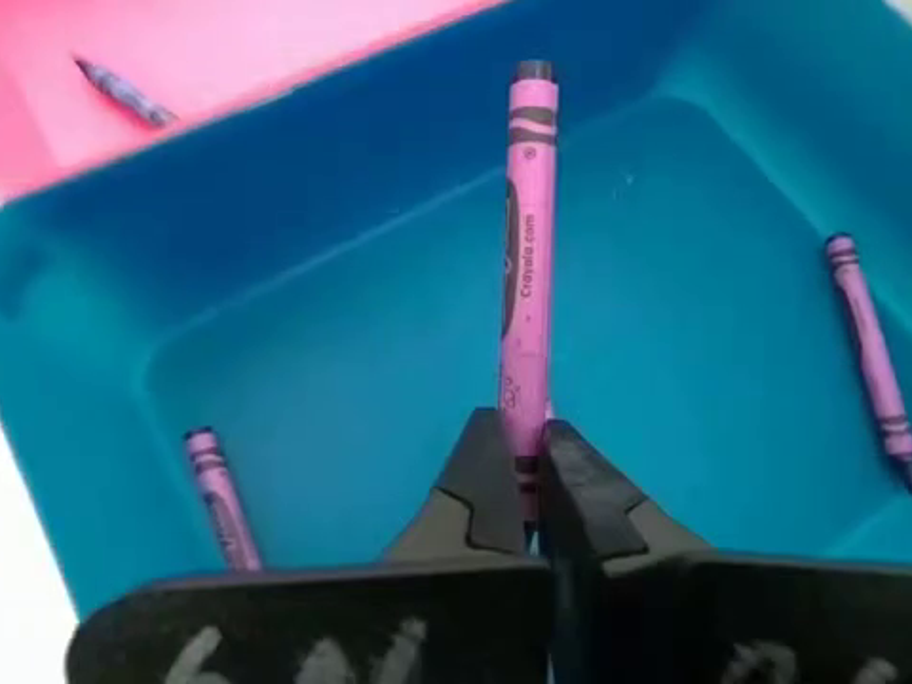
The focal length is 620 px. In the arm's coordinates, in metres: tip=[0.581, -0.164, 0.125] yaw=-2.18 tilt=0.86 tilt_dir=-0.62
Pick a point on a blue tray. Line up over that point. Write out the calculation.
Blue tray: pixel (82, 382)
Going straight down, the gripper lands at: (527, 449)
Gap right in the image ≈ -0.111 m
Gap up in the image ≈ 0.032 m
Image right, in the arm's axes = (cos(yaw), sin(yaw)) = (cos(-2.18), sin(-2.18)) = (-0.572, -0.820)
Image up, in the arm's axes = (-sin(yaw), cos(yaw)) = (0.820, -0.572)
Move = gap right · image right + gap up · image up = -0.111 · (-0.572, -0.820) + 0.032 · (0.820, -0.572) = (0.090, 0.073) m
Goal = tip + move = (0.581, -0.164) + (0.090, 0.073) = (0.671, -0.091) m
Distance to move = √(0.090² + 0.073²) = 0.116 m
Lined up before moving (within 0.02 m)? 0.116 ≥ 0.02, so no
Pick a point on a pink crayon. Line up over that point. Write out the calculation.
Pink crayon: pixel (531, 268)
Going straight down, the gripper lands at: (527, 449)
Gap right in the image ≈ -0.001 m
Gap up in the image ≈ 0.022 m
Image right, in the arm's axes = (cos(yaw), sin(yaw)) = (cos(-2.18), sin(-2.18)) = (-0.572, -0.820)
Image up, in the arm's axes = (-sin(yaw), cos(yaw)) = (0.820, -0.572)
Move = gap right · image right + gap up · image up = -0.001 · (-0.572, -0.820) + 0.022 · (0.820, -0.572) = (0.019, -0.012) m
Goal = tip + move = (0.581, -0.164) + (0.019, -0.012) = (0.600, -0.176) m
Distance to move = √(0.019² + (-0.012)²) = 0.022 m
Lined up before moving (within 0.02 m)? 0.022 ≥ 0.02, so no
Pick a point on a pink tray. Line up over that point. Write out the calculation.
Pink tray: pixel (234, 78)
Going straight down, the gripper lands at: (527, 449)
Gap right in the image ≈ -0.099 m
Gap up in the image ≈ 0.164 m
Image right, in the arm's axes = (cos(yaw), sin(yaw)) = (cos(-2.18), sin(-2.18)) = (-0.572, -0.820)
Image up, in the arm's axes = (-sin(yaw), cos(yaw)) = (0.820, -0.572)
Move = gap right · image right + gap up · image up = -0.099 · (-0.572, -0.820) + 0.164 · (0.820, -0.572) = (0.191, -0.013) m
Goal = tip + move = (0.581, -0.164) + (0.191, -0.013) = (0.772, -0.177) m
Distance to move = √(0.191² + (-0.013)²) = 0.191 m
Lined up before moving (within 0.02 m)? 0.191 ≥ 0.02, so no
